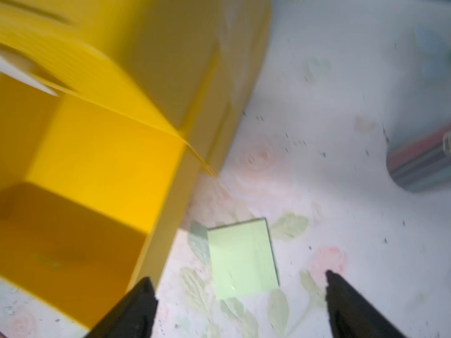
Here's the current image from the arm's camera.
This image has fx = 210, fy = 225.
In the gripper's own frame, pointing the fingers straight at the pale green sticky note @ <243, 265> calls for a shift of 0.9 centimeters right and 13.7 centimeters down.
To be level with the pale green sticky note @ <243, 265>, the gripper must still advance 12.2 centimeters.
